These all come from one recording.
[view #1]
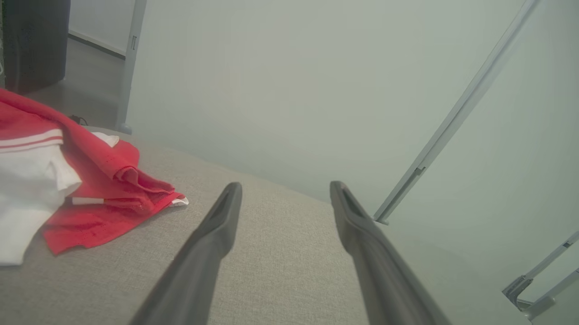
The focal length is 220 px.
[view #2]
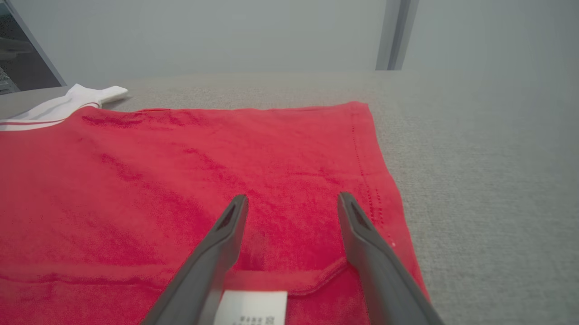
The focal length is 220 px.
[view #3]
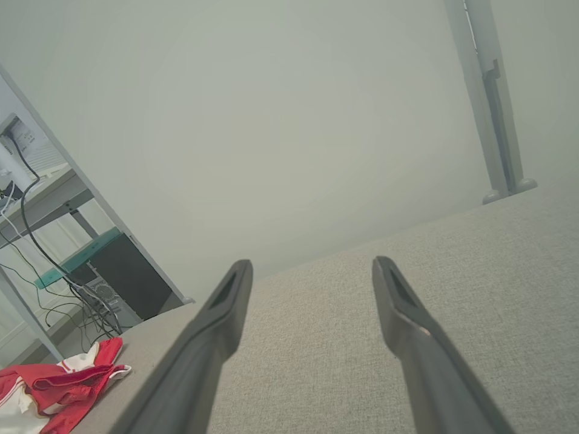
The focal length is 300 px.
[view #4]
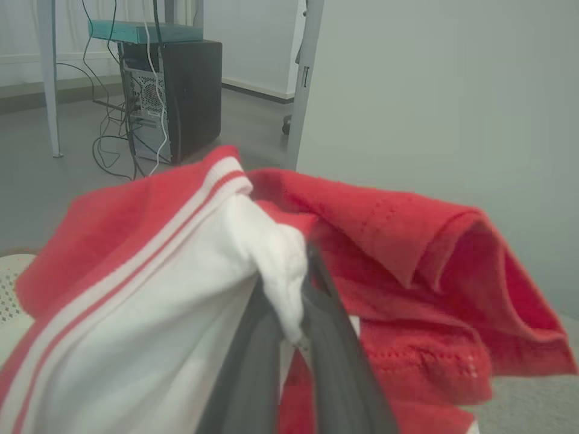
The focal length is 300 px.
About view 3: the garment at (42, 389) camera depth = 0.389 m
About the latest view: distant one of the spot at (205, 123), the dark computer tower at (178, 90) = the spot at (205, 123)
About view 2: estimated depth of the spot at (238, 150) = 0.165 m
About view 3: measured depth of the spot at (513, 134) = 0.590 m
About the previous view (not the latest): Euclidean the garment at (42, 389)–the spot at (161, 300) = 1.488 m
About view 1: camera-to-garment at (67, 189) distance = 0.187 m
